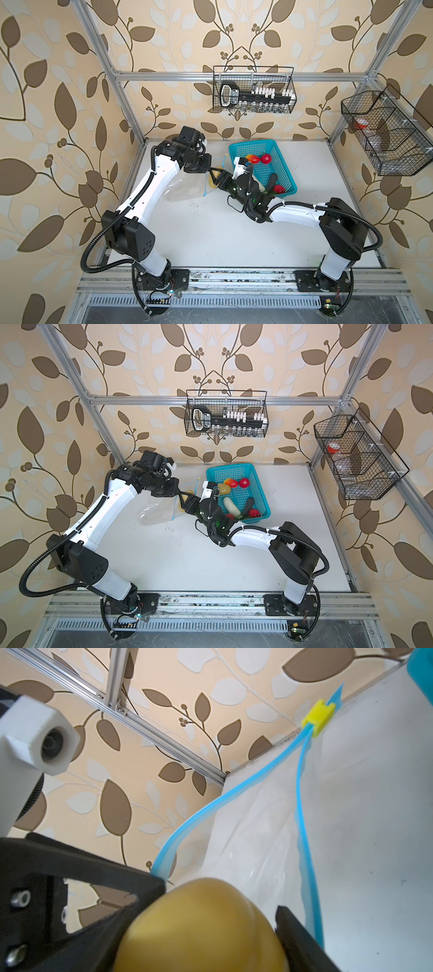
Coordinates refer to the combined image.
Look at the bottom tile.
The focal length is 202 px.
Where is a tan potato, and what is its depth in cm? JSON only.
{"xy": [201, 941], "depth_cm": 6.8}
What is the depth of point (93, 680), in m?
0.567
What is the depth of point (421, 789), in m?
0.230
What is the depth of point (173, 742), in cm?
68.0
